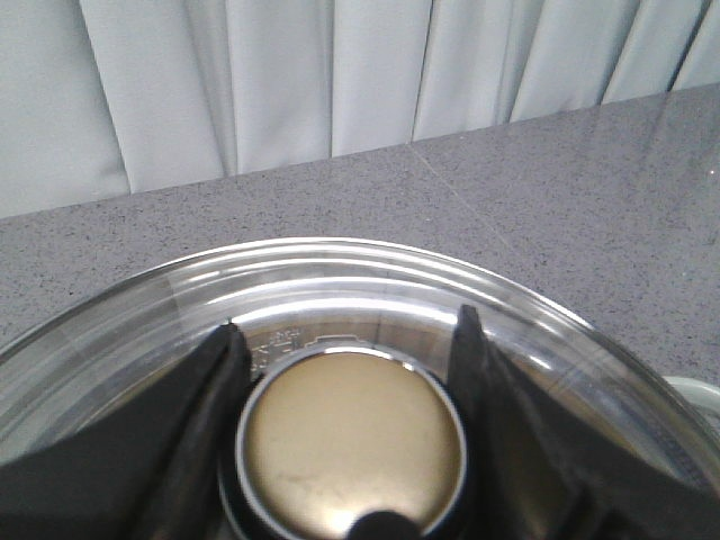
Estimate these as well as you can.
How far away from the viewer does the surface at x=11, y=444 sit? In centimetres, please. 14.2cm
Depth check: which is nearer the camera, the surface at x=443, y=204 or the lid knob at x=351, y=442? The lid knob at x=351, y=442
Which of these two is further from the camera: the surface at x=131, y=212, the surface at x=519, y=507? The surface at x=131, y=212
